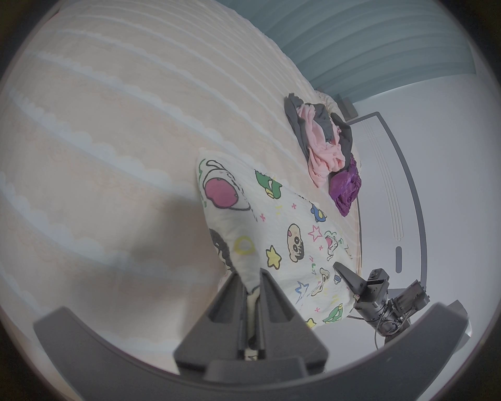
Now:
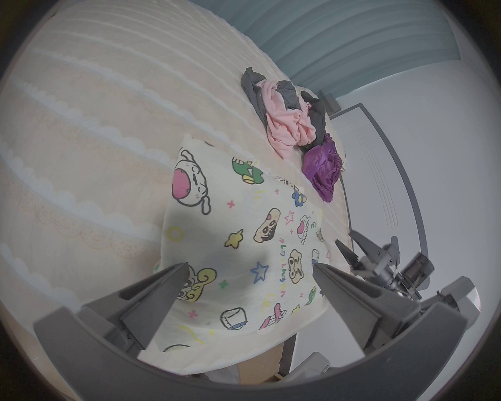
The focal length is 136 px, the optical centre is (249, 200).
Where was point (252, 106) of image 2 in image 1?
[296, 139]
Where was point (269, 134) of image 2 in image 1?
[311, 169]
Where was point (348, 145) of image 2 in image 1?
[363, 154]
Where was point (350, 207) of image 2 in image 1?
[362, 216]
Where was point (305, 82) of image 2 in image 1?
[324, 85]
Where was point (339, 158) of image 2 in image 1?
[359, 178]
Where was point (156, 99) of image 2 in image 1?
[237, 154]
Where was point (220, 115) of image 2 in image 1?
[281, 160]
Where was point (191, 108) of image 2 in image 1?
[263, 159]
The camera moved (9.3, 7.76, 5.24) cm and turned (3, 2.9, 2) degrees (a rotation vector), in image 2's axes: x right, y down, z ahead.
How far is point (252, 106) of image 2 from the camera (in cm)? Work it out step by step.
Match in image 1: (296, 139)
Lens distortion: too large to triangulate
Depth ≈ 28.1 cm
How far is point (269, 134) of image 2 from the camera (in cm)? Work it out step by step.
Match in image 1: (311, 169)
Lens distortion: small
With the camera's turn undone = (311, 169) rotated by (-3, -2.9, -2) degrees = (301, 175)
Shift in y = 175 - 134 = 41 px
Pixels from centre = 175 - 200 = -25 px
Depth = (focal length · move down - pixels from centre · move ahead) / shift = (136 · 7.76 - (-25) · 5.24) / 41 = (1055.36 - (-131)) / 41 = 1186.36 / 41 = 28.9 cm
